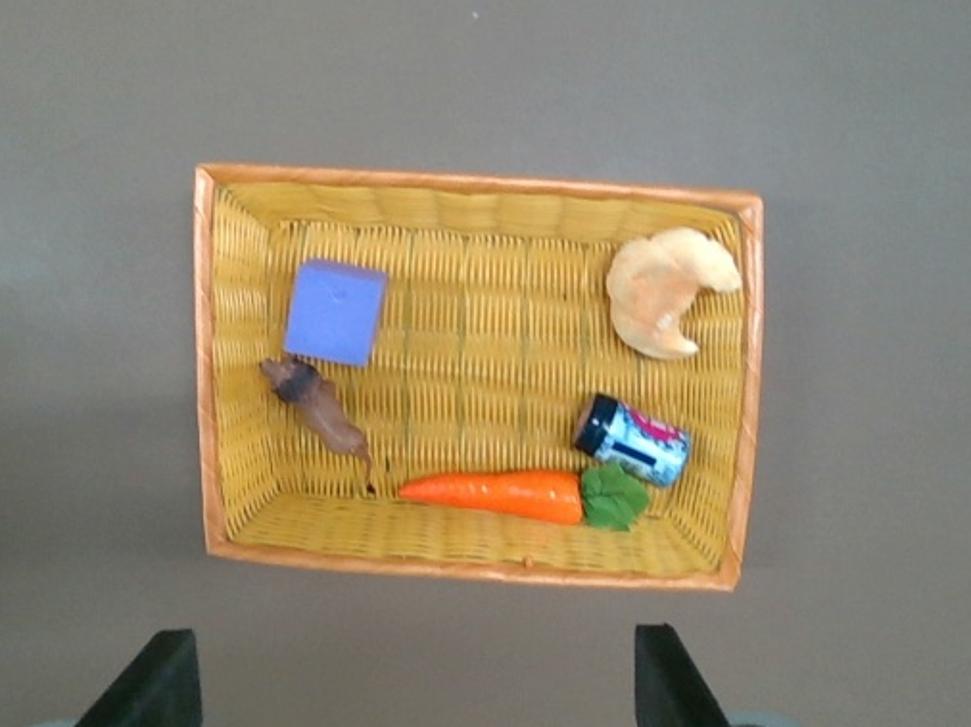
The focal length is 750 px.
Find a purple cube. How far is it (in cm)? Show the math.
Pixel: (338, 298)
Opposite edges: (325, 360), (344, 264)
Span in pixels = √((344 - 325)² + (360 - 264)²) = 98 px
True span ≈ 6.9 cm
Distance from the camera = focal length · true span / span in pixels = 750 · 6.9 / 98 = 52.8 cm
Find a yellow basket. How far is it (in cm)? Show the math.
Pixel: (496, 340)
Opposite edges: (198, 365), (758, 391)
Span in pixels = √((758 - 198)² + (391 - 365)²) = 561 px
True span ≈ 39.5 cm
Distance from the camera = focal length · true span / span in pixels = 750 · 39.5 / 561 = 52.8 cm
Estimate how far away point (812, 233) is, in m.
0.567
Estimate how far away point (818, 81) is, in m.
0.554
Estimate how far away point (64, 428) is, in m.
0.599
